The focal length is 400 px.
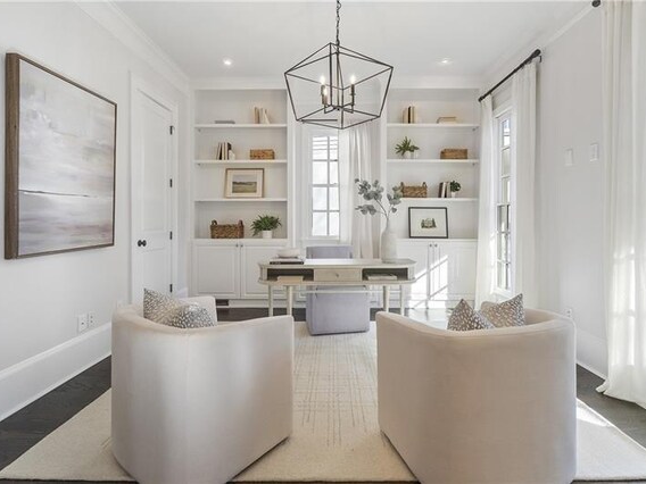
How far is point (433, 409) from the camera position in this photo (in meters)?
1.46

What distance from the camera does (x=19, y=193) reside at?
232cm

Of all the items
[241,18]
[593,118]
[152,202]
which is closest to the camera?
[593,118]

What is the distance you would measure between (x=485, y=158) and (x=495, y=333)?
12.2 ft

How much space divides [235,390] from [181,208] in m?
3.70

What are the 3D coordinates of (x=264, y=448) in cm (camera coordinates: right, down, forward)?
(-26, 91, 177)

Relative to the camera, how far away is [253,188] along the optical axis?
5274 millimetres

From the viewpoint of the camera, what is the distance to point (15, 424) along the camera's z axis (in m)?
2.17

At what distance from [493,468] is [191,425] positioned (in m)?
1.11

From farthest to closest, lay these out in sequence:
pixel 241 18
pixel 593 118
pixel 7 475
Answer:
1. pixel 241 18
2. pixel 593 118
3. pixel 7 475

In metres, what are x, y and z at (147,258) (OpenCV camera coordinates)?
(-1.73, 0.16, 4.00)

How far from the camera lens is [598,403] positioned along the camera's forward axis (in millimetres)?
2334

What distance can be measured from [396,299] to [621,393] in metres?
2.85

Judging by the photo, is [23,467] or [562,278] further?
[562,278]

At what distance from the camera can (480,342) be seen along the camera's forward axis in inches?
54.6

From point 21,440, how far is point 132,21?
3242 millimetres

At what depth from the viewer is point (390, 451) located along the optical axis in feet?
6.05

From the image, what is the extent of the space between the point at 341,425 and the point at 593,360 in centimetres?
204

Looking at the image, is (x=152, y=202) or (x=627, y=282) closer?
(x=627, y=282)

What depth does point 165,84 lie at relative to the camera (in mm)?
4396

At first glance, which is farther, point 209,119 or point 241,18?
point 209,119

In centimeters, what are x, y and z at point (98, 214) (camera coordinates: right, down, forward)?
(-169, -21, 308)

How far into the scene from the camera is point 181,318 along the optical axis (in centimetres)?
165
